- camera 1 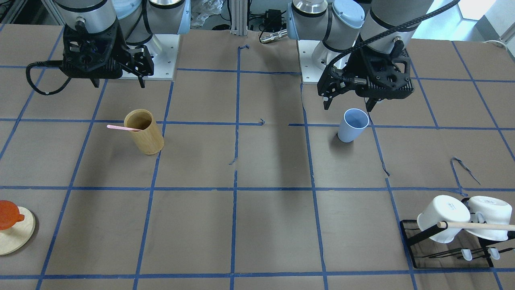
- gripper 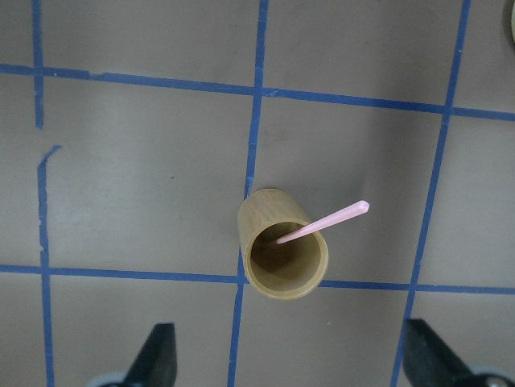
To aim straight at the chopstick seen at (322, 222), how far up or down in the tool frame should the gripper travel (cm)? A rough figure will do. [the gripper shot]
2 centimetres up.
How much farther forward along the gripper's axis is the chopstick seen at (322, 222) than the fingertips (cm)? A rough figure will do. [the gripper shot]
15 centimetres.
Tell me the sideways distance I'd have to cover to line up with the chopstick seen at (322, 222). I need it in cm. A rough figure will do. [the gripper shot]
4 centimetres to the right.
